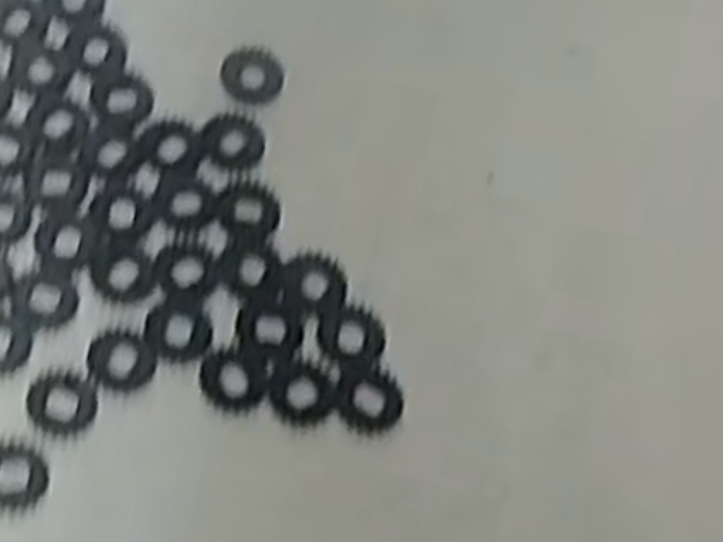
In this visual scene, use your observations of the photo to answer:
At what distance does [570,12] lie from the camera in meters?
0.236

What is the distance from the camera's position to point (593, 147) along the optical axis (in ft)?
0.744

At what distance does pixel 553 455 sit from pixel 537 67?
0.067 meters

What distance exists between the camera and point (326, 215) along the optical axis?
8.38 inches

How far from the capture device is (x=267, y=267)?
20.8cm

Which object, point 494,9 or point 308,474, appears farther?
point 494,9

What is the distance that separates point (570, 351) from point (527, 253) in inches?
0.67

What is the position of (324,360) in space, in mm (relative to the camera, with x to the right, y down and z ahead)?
(-6, 14, 204)

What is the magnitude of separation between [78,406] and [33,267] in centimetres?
2.4

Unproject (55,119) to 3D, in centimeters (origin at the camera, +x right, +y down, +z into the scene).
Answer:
(-5.0, -2.5, 20.8)

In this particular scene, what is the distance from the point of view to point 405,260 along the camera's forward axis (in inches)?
8.40

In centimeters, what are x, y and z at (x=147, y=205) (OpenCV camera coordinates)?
(-3.4, -1.1, 20.6)

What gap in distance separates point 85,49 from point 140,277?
1.67 inches

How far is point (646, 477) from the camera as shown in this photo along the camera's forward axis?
0.207 m

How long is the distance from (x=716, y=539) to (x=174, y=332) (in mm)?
85

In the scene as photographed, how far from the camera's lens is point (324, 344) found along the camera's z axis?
205 mm

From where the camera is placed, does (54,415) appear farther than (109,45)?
No

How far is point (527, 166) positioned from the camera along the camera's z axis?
0.732ft

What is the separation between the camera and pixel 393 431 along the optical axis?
0.668 ft

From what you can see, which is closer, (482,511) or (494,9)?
(482,511)
